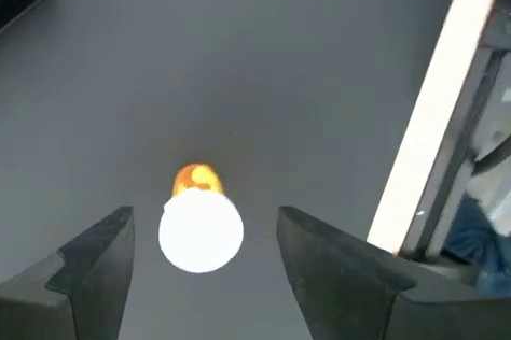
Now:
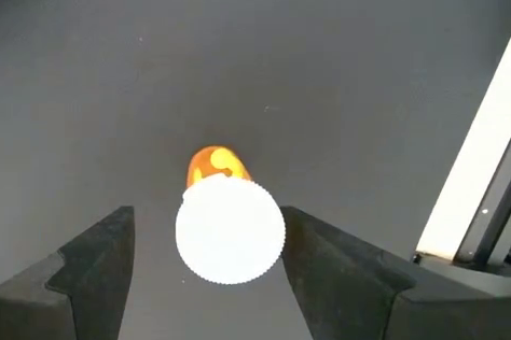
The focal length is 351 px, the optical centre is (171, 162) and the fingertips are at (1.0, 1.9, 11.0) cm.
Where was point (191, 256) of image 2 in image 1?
[173, 254]
